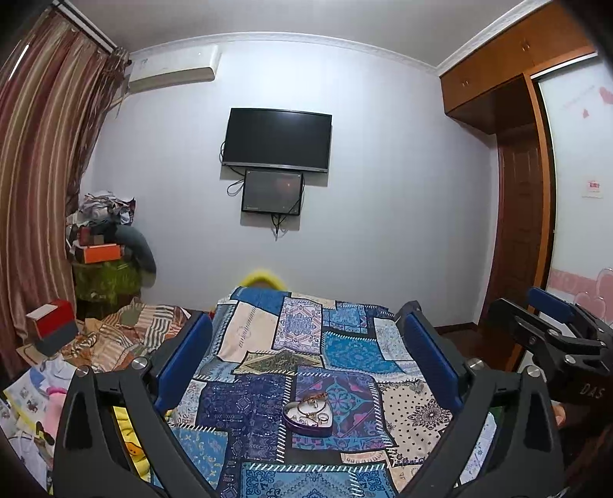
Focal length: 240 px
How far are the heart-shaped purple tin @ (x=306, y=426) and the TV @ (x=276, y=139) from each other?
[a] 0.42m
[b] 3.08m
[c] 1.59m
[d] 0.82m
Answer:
c
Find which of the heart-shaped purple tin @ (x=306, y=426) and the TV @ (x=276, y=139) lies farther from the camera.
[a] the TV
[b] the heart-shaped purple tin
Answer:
a
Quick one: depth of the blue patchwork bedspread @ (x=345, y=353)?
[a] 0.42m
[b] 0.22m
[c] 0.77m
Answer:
c
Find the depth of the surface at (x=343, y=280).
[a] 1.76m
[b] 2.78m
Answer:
a
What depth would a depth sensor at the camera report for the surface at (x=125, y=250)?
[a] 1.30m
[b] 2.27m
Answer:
a
